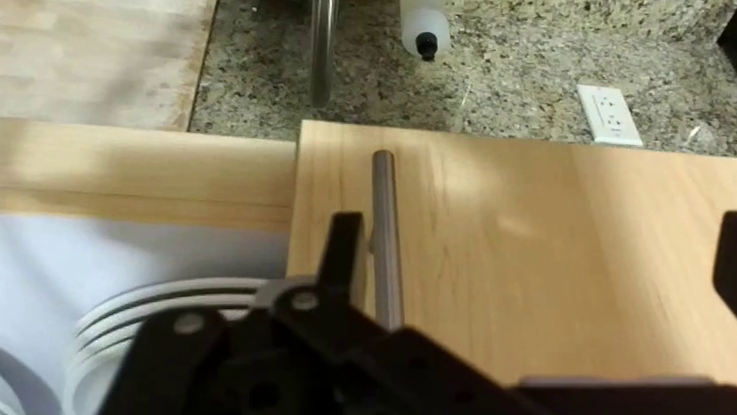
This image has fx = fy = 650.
Measured from the camera, the spot at pixel (x=672, y=387) is 0.09 metres away.
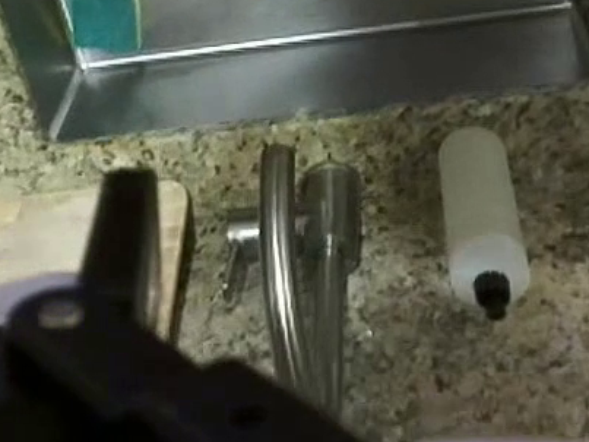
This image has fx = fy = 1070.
Measured from the camera, the spot at pixel (x=104, y=371) is 0.11 metres away.
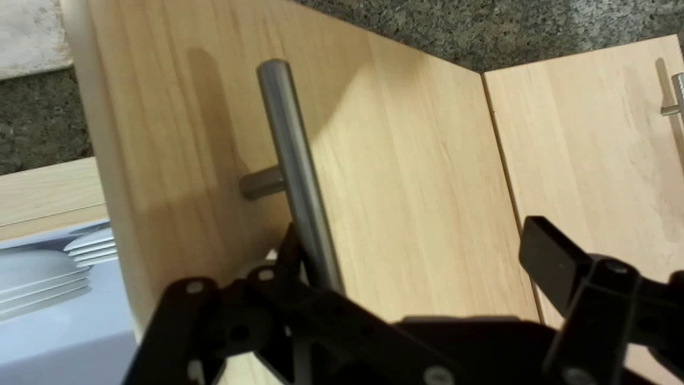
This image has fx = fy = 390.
Measured from the camera, the spot at pixel (x=60, y=131) is 0.65 metres away.
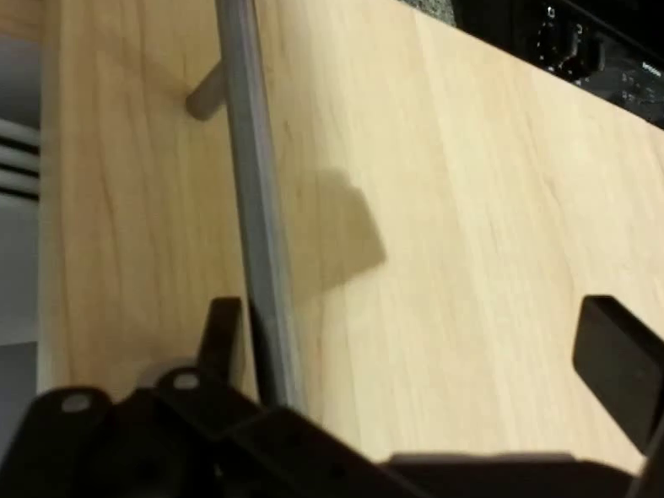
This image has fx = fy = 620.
Measured from the camera, the spot at pixel (x=445, y=402) is 0.22 metres away.
